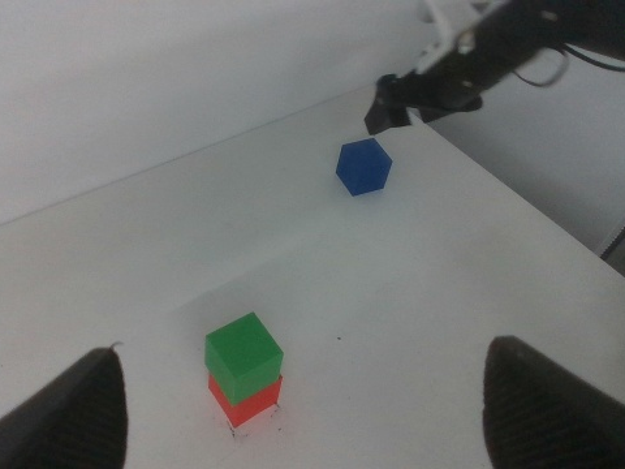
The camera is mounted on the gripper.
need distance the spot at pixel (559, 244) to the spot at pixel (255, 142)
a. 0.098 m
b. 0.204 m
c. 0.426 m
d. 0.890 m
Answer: c
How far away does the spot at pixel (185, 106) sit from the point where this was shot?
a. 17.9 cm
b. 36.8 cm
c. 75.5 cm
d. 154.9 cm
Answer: c
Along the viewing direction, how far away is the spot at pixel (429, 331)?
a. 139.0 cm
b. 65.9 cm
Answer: b
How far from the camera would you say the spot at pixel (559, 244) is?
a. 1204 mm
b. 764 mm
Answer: b
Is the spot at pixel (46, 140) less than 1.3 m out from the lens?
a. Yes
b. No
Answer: a
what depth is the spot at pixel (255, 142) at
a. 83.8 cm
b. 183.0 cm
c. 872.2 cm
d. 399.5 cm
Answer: a
